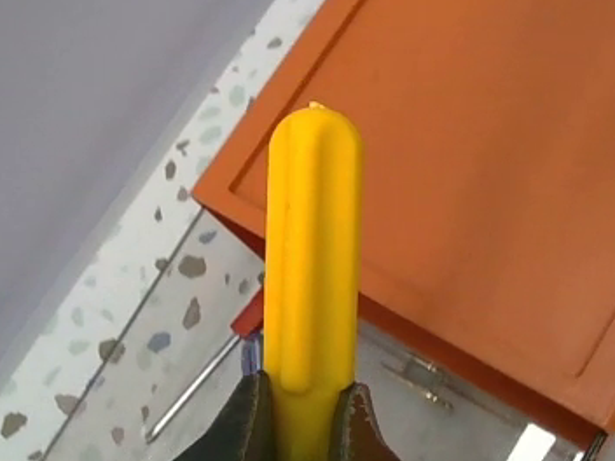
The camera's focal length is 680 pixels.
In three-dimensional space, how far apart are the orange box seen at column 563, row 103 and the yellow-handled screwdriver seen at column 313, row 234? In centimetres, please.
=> 12 cm
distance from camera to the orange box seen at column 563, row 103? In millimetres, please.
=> 217 mm
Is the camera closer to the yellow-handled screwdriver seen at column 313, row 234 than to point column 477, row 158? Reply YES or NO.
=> YES
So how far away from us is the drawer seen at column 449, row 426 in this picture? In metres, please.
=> 0.33 m
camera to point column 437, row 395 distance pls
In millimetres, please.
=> 335 mm
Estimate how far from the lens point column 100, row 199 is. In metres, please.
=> 0.47 m
